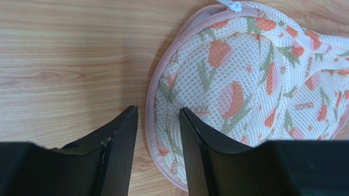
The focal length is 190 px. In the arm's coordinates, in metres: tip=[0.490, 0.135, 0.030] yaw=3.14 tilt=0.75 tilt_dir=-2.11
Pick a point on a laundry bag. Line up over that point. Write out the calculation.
Laundry bag: at (255, 72)
Spot straight below the gripper: (157, 111)
Gap right in the image ≈ 0.091 m
Gap up in the image ≈ 0.026 m
Image right, in the arm's axes = (cos(yaw), sin(yaw)) = (cos(3.14), sin(3.14)) = (-1.000, 0.002)
Image up, in the arm's axes = (-sin(yaw), cos(yaw)) = (-0.002, -1.000)
Move = gap right × image right + gap up × image up = 0.091 × (-1.000, 0.002) + 0.026 × (-0.002, -1.000) = (-0.091, -0.026) m
Goal = tip + move = (0.490, 0.135) + (-0.091, -0.026) = (0.399, 0.109) m
Distance to move = √((-0.091)² + (-0.026)²) = 0.095 m
Lined up already (within 0.02 m)? 0.095 ≥ 0.02, so no
